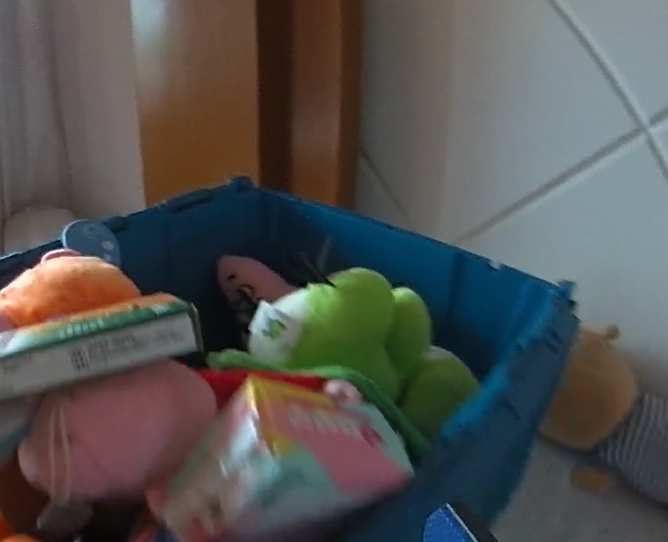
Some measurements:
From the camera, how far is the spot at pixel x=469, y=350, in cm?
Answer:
52.7
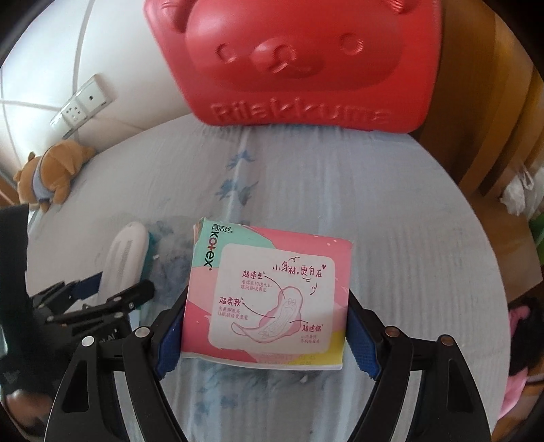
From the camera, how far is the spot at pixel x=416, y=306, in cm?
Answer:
12.3
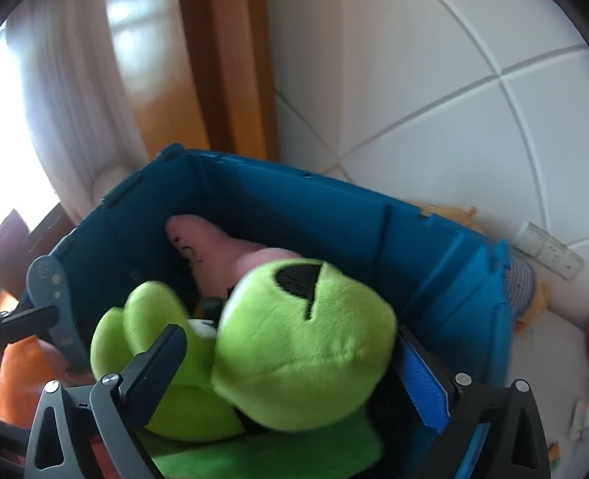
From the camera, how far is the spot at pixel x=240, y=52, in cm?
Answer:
34.7
